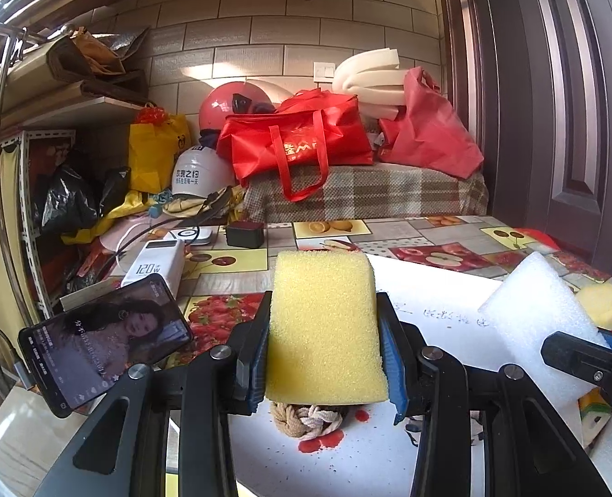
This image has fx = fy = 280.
Figure out the depth difference between the point at (341,271) and the closer point at (438,462)
2.5 inches
How far does the point at (434,201) lie from the point of view of this shot?
29.0 inches
Judging from the image, how far is the point at (438,462) from the point at (341,271)?
2.9 inches
Estimate, in the real 3D scene, the distance from the point at (309,142) to the point at (370,74).
12.0 inches
Compute the depth of the point at (261,217) in camera coordinates.
29.6 inches
Along the viewing direction, how far away is the point at (370,74)?
27.5 inches
